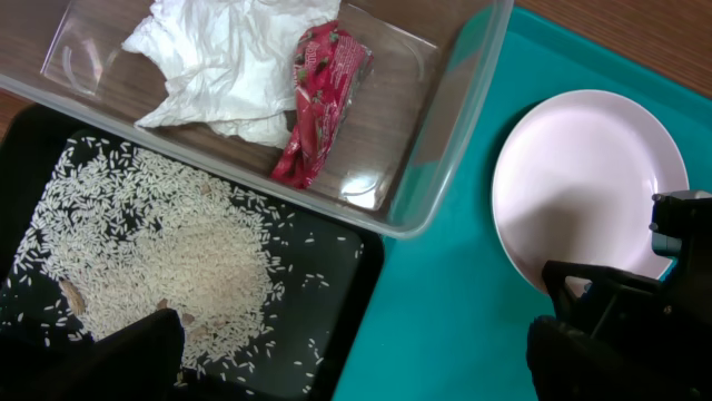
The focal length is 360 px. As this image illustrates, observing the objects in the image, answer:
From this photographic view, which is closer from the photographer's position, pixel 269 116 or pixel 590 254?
pixel 269 116

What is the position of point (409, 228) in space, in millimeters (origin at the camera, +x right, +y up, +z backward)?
(30, -16, -210)

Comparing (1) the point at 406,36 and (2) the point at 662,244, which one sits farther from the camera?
(1) the point at 406,36

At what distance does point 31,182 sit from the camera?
274 millimetres

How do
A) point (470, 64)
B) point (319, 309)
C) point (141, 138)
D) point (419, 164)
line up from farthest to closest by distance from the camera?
point (319, 309), point (419, 164), point (470, 64), point (141, 138)

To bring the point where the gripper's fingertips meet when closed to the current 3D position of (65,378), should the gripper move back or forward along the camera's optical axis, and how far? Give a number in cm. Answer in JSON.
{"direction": "back", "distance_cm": 3.6}

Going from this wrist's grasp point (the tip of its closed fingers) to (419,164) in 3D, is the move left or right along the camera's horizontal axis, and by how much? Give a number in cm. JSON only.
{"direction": "right", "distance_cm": 4.7}

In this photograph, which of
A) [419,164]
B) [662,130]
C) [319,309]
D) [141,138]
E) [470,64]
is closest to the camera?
[141,138]

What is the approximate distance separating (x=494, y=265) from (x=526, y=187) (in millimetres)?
75

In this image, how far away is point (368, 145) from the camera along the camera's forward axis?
0.308 m

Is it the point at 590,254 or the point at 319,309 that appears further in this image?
the point at 590,254

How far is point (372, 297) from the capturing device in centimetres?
30.4

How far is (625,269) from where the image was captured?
0.325m

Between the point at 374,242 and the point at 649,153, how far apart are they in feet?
0.885

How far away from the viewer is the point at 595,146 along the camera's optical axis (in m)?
0.328

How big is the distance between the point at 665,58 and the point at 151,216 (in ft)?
1.610

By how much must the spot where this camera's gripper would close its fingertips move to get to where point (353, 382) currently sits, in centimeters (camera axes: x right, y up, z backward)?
(-0.3, -11.7, -20.5)

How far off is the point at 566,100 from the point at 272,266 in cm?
29.4

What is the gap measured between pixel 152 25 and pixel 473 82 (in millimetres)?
238

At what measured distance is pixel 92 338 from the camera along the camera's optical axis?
10.96 inches

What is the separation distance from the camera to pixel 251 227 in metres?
0.292

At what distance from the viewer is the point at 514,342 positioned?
31.8cm

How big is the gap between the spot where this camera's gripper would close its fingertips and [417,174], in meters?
0.183

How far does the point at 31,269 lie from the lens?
10.81 inches

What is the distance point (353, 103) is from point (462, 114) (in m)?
0.115

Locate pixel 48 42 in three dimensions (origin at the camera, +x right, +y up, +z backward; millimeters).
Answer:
(-242, 124, -280)

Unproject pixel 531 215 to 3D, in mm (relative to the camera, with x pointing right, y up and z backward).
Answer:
(154, -12, -319)
